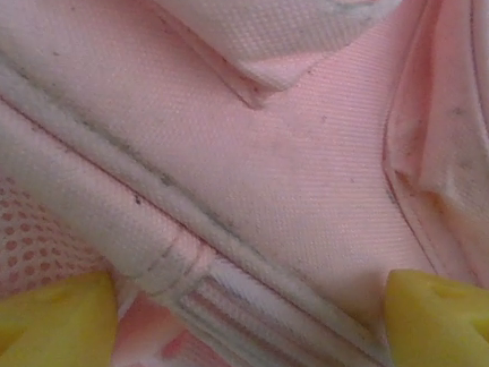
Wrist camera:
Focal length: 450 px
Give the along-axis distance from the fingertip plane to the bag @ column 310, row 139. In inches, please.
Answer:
0.7 inches
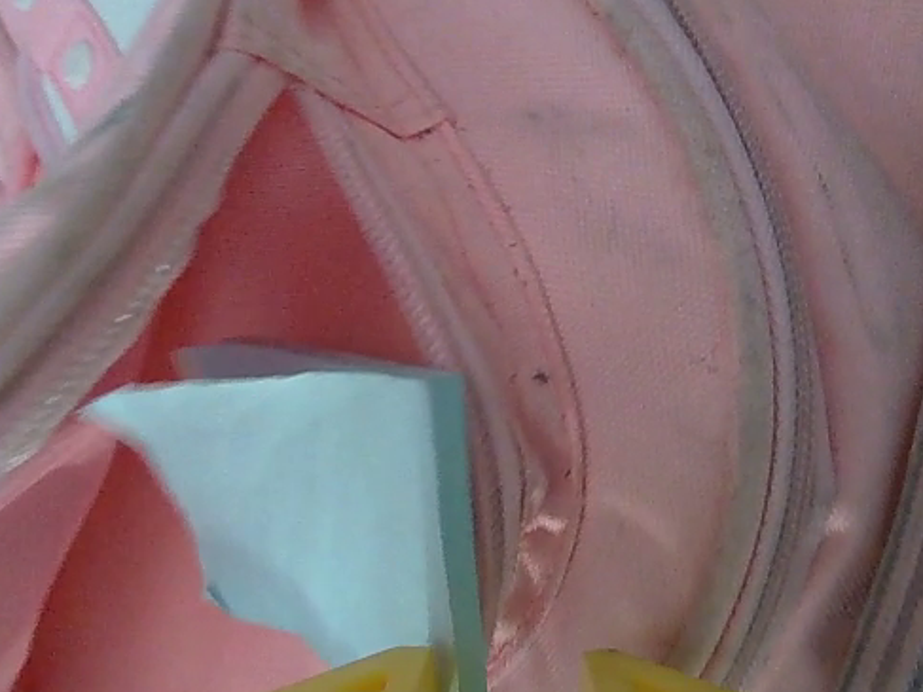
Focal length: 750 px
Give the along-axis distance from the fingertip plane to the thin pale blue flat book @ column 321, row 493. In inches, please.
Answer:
1.0 inches
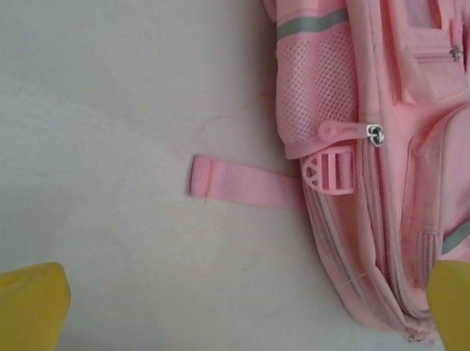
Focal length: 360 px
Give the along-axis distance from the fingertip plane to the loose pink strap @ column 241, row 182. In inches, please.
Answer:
5.7 inches
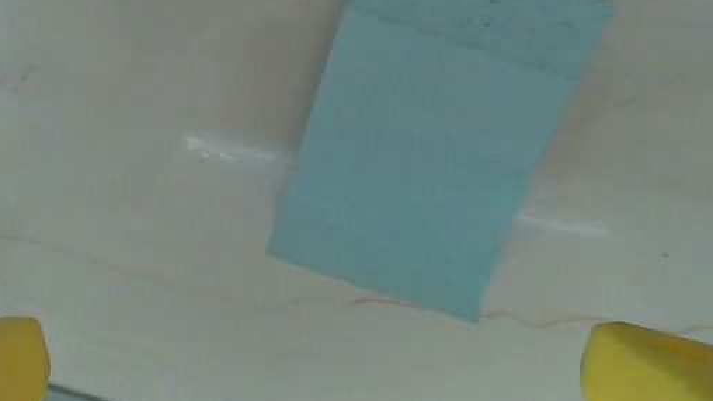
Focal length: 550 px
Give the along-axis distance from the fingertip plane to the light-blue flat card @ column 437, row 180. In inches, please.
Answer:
1.7 inches
